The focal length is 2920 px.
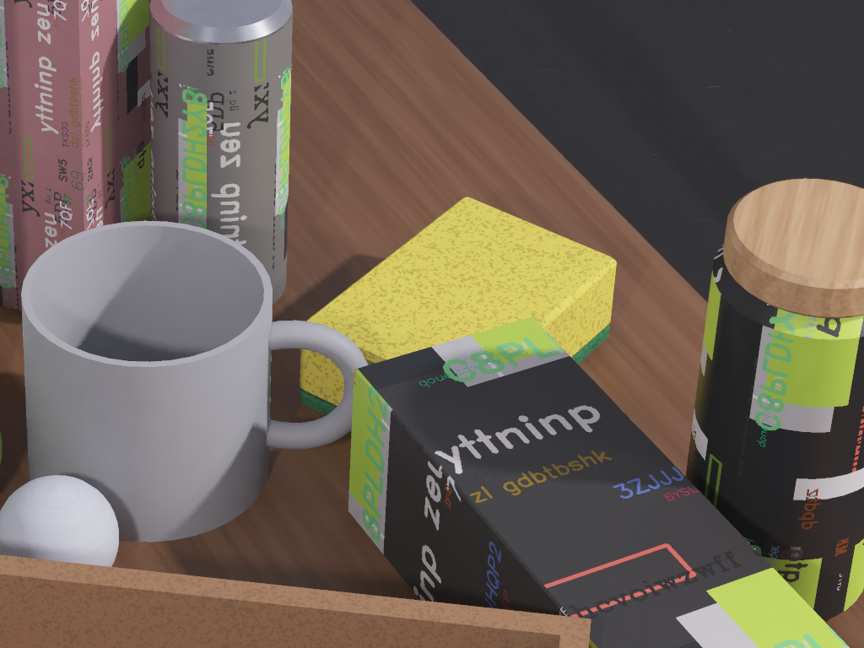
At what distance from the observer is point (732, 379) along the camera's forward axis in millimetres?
961

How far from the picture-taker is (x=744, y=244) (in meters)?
0.94

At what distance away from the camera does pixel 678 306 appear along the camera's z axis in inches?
46.04

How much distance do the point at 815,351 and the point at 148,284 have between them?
0.875ft

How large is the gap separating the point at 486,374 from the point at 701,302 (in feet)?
0.59

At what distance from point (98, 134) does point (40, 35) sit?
49mm

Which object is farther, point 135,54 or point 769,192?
point 135,54

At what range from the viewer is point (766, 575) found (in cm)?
93.9

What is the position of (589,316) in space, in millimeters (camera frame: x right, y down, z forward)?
(61, -3, 1125)

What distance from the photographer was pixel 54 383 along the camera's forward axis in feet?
3.31

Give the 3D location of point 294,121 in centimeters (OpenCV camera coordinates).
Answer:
(-6.0, -8.8, 126.7)

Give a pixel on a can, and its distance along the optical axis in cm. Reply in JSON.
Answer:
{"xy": [224, 121], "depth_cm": 108.5}

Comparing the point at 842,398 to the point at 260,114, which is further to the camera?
the point at 260,114

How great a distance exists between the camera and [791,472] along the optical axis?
969 mm

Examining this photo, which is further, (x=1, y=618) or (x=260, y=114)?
(x=260, y=114)

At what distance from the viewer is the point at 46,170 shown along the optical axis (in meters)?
1.10

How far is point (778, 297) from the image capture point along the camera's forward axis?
3.066 feet

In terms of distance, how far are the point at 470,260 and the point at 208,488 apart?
0.15 metres

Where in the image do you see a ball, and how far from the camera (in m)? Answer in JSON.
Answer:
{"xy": [59, 522], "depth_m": 0.984}
